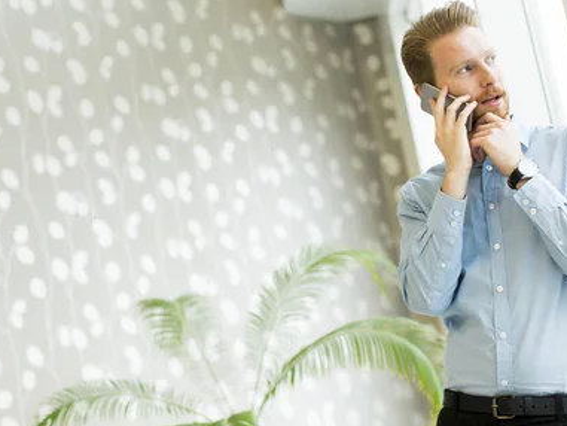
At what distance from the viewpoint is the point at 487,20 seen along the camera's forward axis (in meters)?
3.00

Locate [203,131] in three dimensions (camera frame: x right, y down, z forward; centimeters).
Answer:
(-36, -37, 440)

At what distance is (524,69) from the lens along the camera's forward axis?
9.37 feet

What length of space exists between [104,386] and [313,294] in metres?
0.88

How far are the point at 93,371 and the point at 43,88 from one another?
1.23 m

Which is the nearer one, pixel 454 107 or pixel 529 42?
pixel 454 107

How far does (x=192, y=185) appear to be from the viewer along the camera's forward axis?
170 inches

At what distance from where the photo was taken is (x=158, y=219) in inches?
166

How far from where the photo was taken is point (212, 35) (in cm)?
457

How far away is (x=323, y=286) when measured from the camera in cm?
441

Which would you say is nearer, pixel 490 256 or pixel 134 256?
pixel 490 256

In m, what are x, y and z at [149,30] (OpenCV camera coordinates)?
(-0.61, -0.84, 4.46)

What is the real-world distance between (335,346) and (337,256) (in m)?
0.38

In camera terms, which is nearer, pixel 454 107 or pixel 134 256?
pixel 454 107

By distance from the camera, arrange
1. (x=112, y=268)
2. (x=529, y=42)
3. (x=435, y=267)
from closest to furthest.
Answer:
1. (x=435, y=267)
2. (x=529, y=42)
3. (x=112, y=268)

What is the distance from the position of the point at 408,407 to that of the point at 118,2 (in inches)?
90.1

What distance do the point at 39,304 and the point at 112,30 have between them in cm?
130

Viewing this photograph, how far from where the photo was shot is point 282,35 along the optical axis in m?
4.70

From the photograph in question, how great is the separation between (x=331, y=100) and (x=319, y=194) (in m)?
0.49

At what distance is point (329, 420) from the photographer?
4.27 metres

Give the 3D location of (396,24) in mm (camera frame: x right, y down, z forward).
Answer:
(543, -903, 4600)

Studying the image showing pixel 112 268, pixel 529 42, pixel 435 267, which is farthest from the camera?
pixel 112 268

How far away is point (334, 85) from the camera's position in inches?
186
